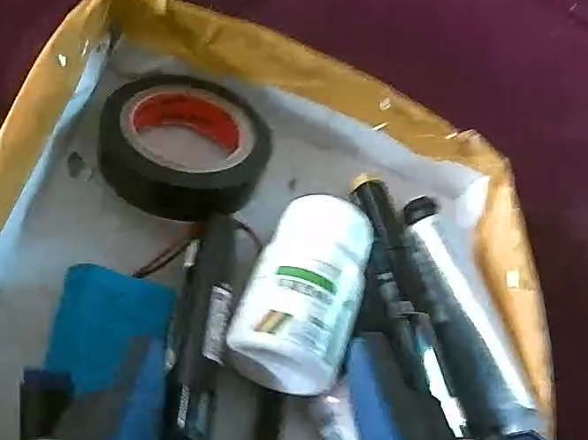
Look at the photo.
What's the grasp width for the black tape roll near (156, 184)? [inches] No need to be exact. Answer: 2 inches, roughly.
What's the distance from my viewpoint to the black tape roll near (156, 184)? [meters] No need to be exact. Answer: 0.17 meters.
